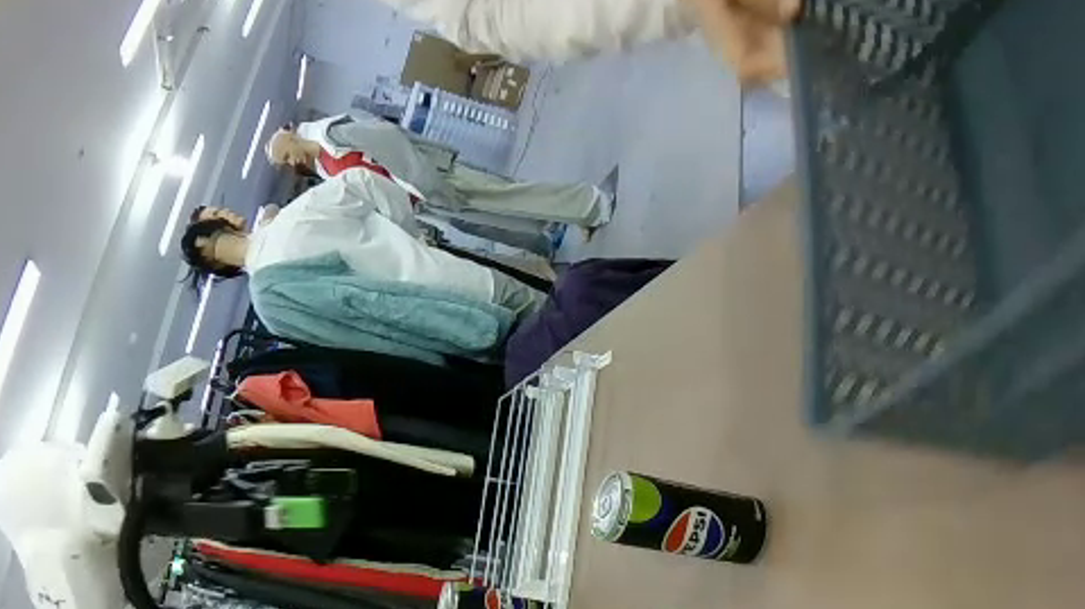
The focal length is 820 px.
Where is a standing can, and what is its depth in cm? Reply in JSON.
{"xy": [685, 521], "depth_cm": 60.0}
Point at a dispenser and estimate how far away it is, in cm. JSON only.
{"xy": [537, 465], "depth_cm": 116.7}
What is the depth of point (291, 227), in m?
2.248
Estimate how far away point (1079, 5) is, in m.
0.369
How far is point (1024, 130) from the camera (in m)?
0.421
